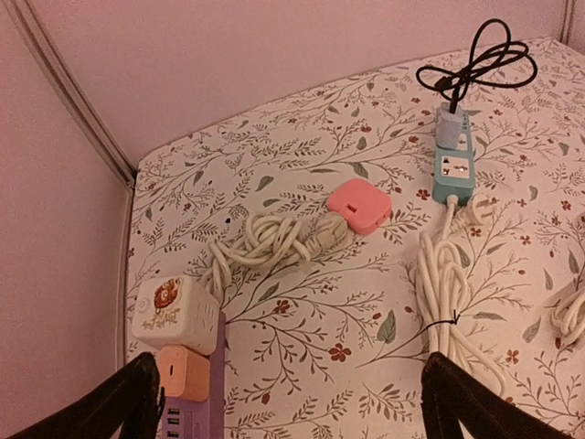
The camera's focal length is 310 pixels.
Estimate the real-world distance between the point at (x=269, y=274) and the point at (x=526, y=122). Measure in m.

That's roughly 0.457 metres.

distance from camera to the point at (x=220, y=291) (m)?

About 0.312 metres from the camera.

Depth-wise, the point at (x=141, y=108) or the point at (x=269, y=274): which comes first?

The point at (x=269, y=274) sits closer.

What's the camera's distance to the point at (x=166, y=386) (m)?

0.204 metres, roughly.

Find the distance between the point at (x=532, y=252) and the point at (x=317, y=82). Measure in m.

That's roughly 0.468 metres.

